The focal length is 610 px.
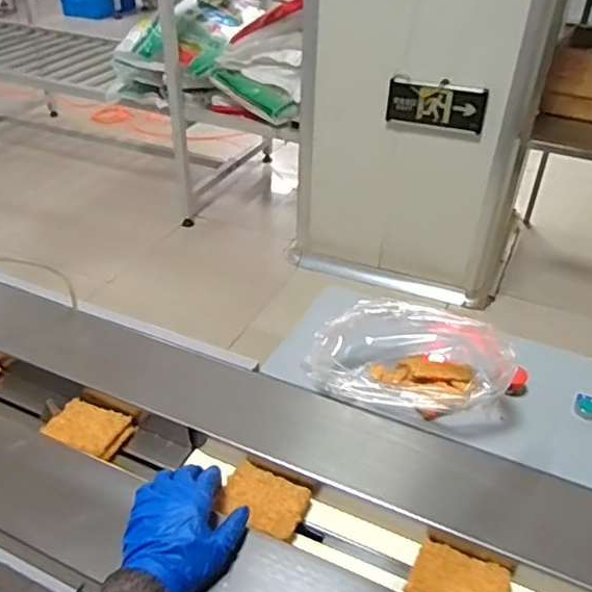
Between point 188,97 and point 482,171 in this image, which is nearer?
point 482,171

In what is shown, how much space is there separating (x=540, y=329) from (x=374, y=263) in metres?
0.652

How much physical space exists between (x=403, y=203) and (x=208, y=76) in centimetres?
88.7

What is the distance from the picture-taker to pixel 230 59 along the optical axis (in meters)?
2.340

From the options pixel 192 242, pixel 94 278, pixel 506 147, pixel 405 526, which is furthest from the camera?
pixel 192 242

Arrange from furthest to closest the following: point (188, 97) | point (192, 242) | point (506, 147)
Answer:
1. point (192, 242)
2. point (188, 97)
3. point (506, 147)

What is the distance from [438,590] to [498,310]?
1.850 metres

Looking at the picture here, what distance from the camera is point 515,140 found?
6.402 ft

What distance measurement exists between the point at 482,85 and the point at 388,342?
1318 mm

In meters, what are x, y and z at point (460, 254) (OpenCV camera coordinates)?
(0.585, -0.146, 2.212)

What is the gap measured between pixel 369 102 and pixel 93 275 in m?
1.160

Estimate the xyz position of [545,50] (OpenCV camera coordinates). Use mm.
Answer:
(716, -703, 1823)

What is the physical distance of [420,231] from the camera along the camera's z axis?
2257mm

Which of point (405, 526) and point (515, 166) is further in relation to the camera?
point (515, 166)

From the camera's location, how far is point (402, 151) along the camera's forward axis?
215.1 cm

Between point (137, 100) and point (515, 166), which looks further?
point (137, 100)

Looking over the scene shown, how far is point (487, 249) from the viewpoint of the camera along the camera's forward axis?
2173 mm

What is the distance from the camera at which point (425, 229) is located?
224.5 centimetres

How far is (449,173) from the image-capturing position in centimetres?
210.5

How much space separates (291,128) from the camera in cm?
230.3

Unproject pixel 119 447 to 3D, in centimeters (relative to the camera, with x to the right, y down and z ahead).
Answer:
(-21.6, 18.6, 73.3)

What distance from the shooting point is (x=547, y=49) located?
1.818 m

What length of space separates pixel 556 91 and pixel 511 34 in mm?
326
